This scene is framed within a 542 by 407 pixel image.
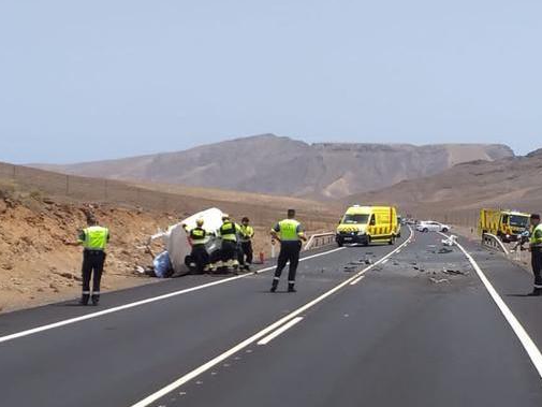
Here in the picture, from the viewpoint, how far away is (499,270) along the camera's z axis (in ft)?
113

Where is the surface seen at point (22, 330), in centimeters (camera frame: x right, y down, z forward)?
(-394, 201, 1608)

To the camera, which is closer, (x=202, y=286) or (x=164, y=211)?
(x=202, y=286)

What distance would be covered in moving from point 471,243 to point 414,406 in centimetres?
5791

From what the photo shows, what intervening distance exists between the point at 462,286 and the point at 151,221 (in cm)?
1999

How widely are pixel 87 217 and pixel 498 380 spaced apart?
26.0 metres

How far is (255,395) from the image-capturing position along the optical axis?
1017 cm

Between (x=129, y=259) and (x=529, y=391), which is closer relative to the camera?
(x=529, y=391)

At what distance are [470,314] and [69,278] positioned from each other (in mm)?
13183

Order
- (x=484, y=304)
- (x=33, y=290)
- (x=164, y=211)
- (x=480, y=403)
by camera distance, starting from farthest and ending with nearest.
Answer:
(x=164, y=211) → (x=33, y=290) → (x=484, y=304) → (x=480, y=403)

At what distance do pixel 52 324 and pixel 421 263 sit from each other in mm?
21991

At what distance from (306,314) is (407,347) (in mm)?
4651

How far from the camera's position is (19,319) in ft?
58.5

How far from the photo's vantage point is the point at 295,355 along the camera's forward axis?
42.6 feet

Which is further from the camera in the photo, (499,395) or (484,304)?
(484,304)

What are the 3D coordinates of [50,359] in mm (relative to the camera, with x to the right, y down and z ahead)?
(-2789, 1982, 12851)

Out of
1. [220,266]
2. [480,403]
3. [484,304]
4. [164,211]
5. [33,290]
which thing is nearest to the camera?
[480,403]

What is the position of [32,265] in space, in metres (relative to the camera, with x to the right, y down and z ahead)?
(-6.76, 1.78, 28.82)

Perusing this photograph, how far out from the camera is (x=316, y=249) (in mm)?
52139

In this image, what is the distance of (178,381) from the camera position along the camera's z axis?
1102cm

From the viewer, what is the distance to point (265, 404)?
9.71 meters

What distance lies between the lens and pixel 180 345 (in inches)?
555

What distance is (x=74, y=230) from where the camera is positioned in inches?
1328
